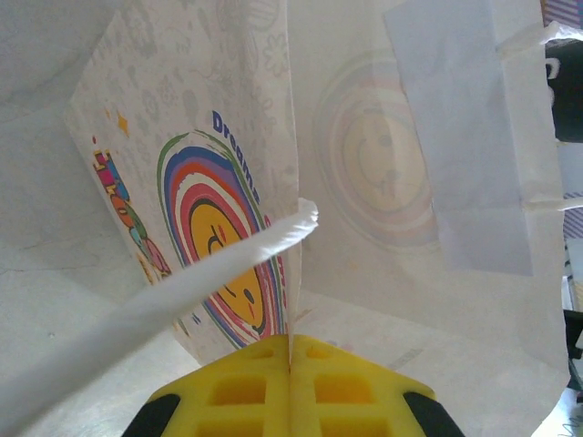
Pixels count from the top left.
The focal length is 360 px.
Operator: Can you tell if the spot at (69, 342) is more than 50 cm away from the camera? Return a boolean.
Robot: False
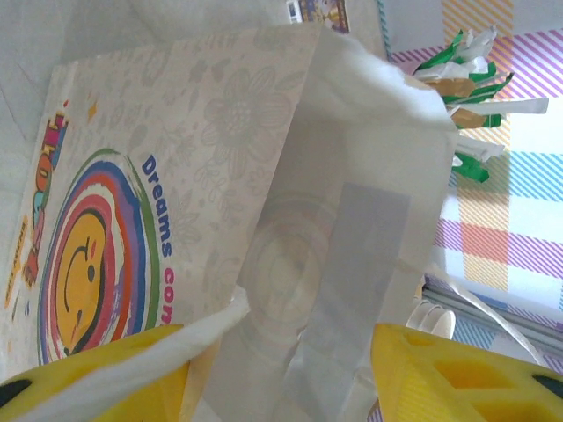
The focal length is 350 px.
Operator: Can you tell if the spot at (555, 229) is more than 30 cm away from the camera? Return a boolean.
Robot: True
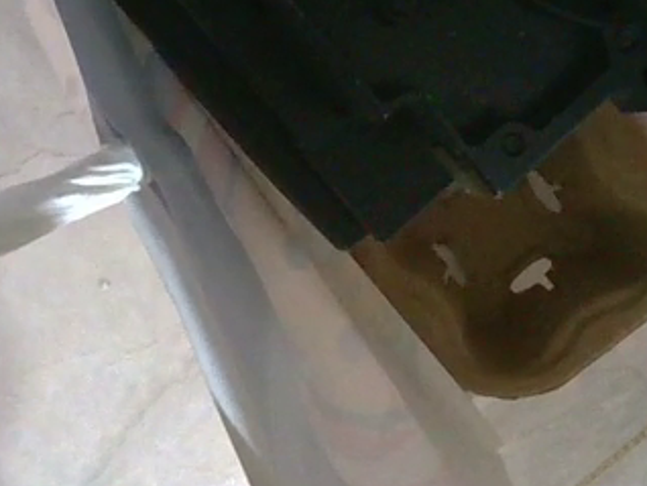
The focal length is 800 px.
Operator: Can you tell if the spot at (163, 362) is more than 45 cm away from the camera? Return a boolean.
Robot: False
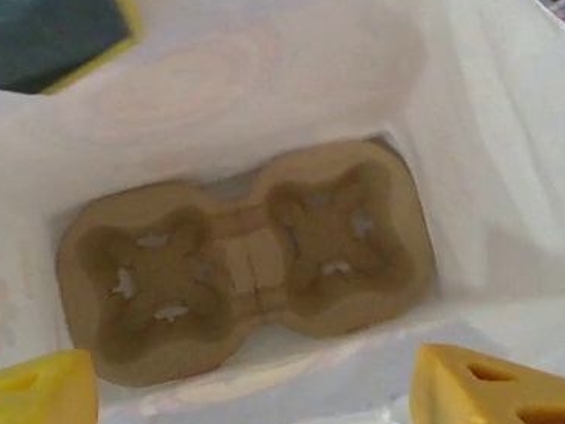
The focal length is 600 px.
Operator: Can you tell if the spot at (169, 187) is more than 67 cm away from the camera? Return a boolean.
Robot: False
